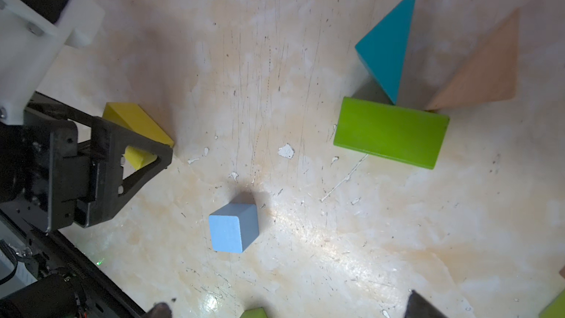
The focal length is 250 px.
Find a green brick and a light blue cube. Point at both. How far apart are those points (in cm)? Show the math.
Green brick: pixel (392, 132), depth ≈ 15.0 cm
Light blue cube: pixel (235, 220), depth ≈ 20.0 cm
Difference in the image plane ≈ 12.1 cm
Depth difference = 20.0 − 15.0 = 5.0 cm
Distance = √(difference in the image plane² + depth difference²) = √(12.1² + 5.0²) = 13.1 cm
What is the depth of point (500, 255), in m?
0.167
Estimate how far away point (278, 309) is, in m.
0.238
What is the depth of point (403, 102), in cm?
17.1
